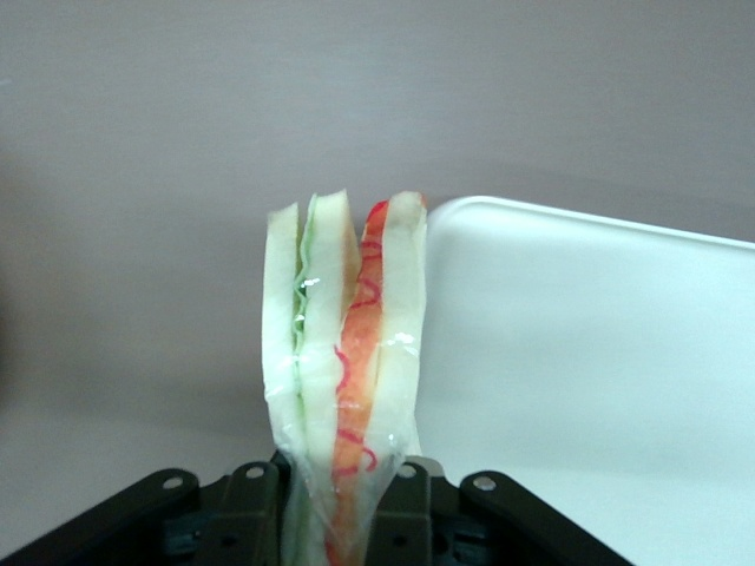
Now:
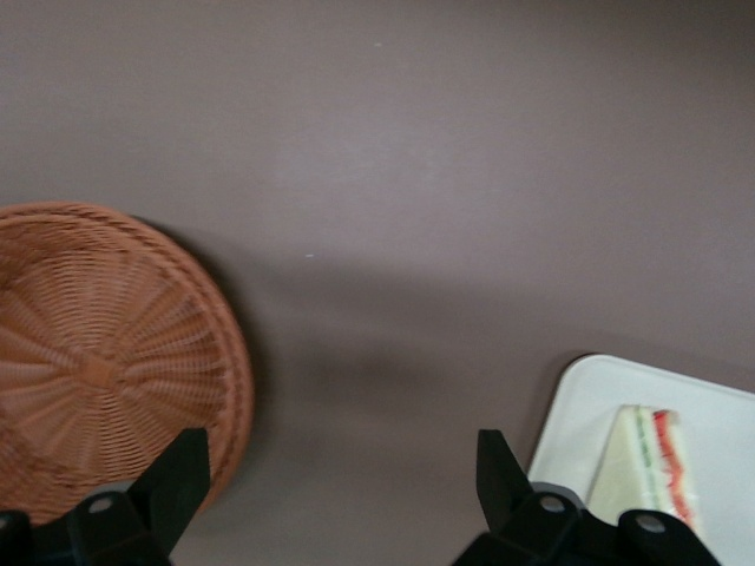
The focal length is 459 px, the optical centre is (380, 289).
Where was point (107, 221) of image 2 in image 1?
out of view
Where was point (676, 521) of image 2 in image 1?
on the gripper
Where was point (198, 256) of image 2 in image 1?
out of view
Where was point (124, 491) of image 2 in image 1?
on the gripper
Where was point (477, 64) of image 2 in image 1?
out of view
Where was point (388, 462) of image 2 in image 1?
[192, 395]
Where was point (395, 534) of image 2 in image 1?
hidden
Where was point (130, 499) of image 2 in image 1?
on the gripper
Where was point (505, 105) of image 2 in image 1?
out of view
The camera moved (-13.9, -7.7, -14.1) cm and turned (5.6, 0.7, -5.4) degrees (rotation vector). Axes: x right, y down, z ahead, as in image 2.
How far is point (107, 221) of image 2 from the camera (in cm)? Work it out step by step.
Same point in image 1: out of view, so can't triangulate
Depth by eye ≈ 34.5 cm
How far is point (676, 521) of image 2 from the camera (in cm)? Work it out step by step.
Same point in image 1: it moves with the camera, so can't triangulate
Depth by eye ≈ 9.5 cm
